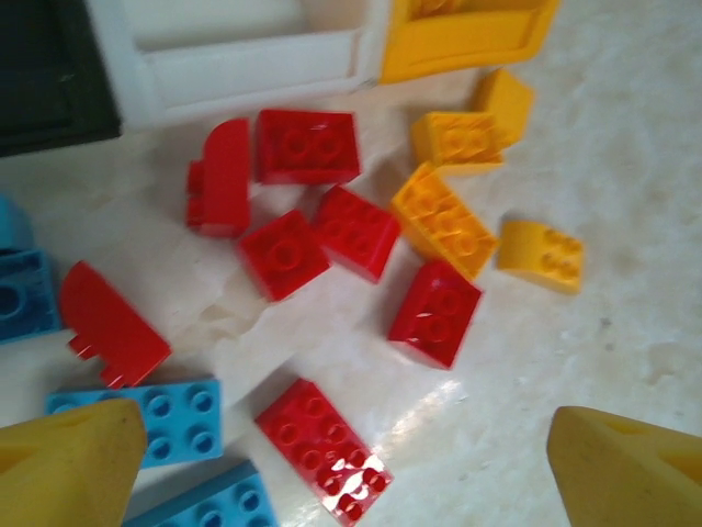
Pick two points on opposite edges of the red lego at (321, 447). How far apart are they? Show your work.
Physical size: about 6.5 cm
Edges: (279, 399), (370, 504)
Apparent size = sqrt((370 - 279)^2 + (504 - 399)^2) = 139 px
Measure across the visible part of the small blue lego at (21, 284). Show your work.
Physical size: about 3.1 cm
Edges: (16, 253), (31, 336)
Apparent size = sqrt((31 - 16)^2 + (336 - 253)^2) = 84 px
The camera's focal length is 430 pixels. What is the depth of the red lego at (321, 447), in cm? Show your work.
Distance from the camera = focal length * physical size / apparent size = 430 * 6.5 / 139 = 20.1 cm
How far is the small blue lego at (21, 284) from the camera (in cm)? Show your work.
Distance from the camera = focal length * physical size / apparent size = 430 * 3.1 / 84 = 15.9 cm
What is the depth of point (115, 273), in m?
0.188
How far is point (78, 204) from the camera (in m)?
0.186
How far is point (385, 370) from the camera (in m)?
0.232
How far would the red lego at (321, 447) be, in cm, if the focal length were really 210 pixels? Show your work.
Distance from the camera = focal length * physical size / apparent size = 210 * 6.5 / 139 = 9.8 cm
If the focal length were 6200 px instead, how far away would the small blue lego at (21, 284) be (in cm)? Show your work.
Distance from the camera = focal length * physical size / apparent size = 6200 * 3.1 / 84 = 228.8 cm
